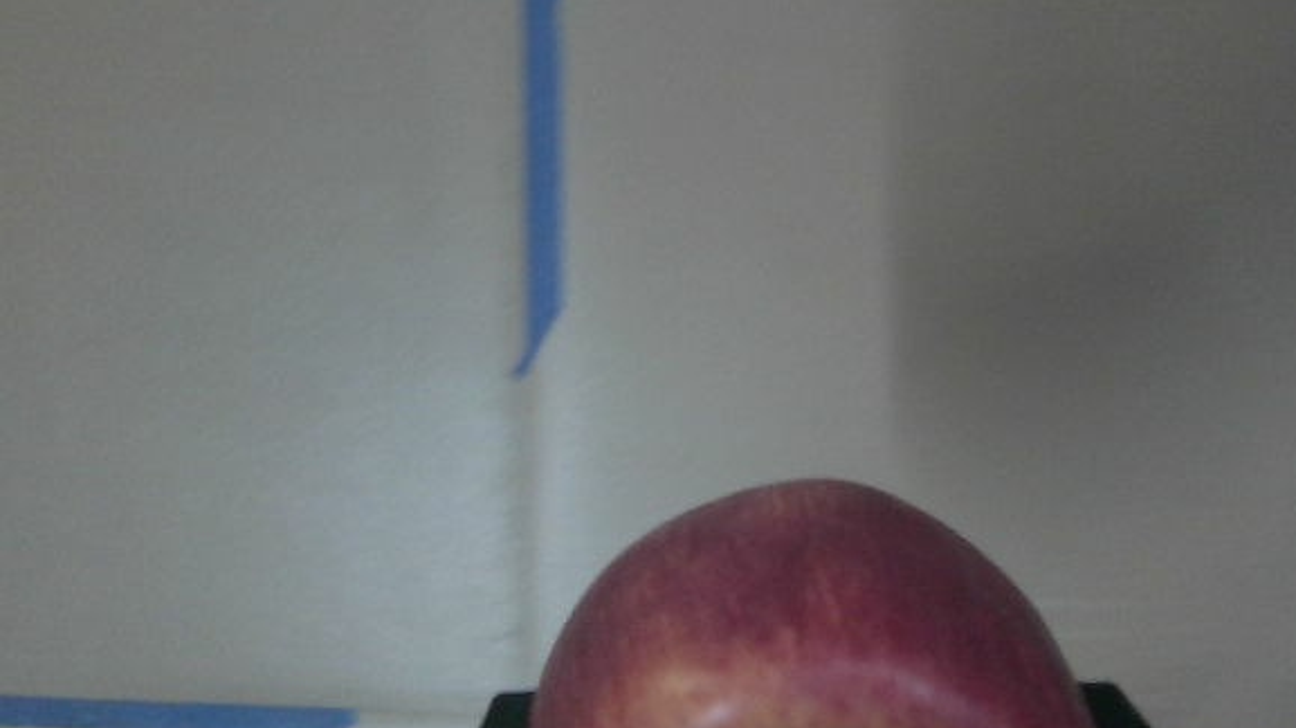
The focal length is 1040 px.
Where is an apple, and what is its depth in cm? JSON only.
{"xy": [800, 695], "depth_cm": 11.7}
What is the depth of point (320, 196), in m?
0.268
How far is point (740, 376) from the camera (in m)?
0.264
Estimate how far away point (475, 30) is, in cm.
25.7
